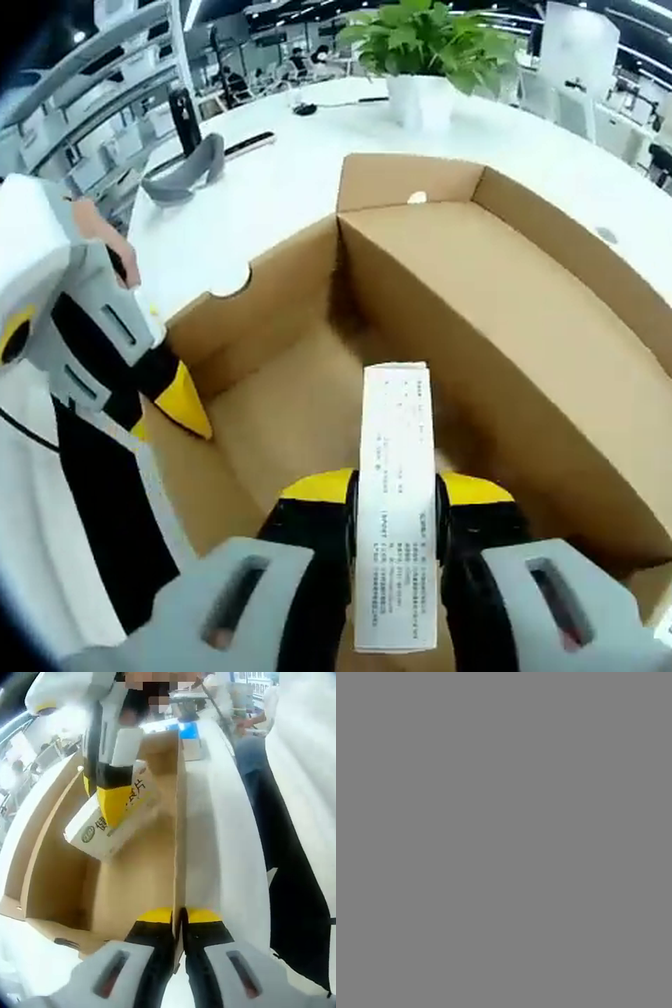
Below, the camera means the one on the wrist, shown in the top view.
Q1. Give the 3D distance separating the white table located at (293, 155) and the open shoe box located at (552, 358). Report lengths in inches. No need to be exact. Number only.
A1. 21

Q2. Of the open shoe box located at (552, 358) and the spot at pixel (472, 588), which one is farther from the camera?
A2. open shoe box located at (552, 358)

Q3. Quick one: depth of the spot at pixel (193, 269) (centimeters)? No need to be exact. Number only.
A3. 33

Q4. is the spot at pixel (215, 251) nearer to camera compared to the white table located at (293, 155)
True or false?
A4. True

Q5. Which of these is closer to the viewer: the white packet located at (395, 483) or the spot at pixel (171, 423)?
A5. white packet located at (395, 483)

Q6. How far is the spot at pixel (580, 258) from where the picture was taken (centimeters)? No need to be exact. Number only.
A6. 17

